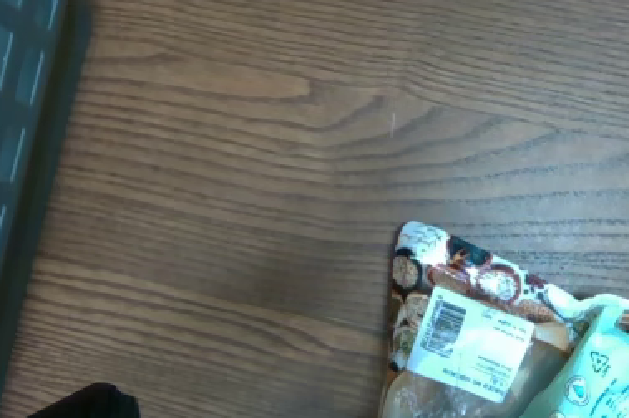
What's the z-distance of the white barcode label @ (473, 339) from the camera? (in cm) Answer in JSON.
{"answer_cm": 24.0}
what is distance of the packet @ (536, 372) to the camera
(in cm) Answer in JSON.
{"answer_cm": 24.1}
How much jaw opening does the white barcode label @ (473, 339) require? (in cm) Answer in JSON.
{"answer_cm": 4.8}
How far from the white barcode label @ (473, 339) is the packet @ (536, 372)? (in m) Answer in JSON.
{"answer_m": 0.032}
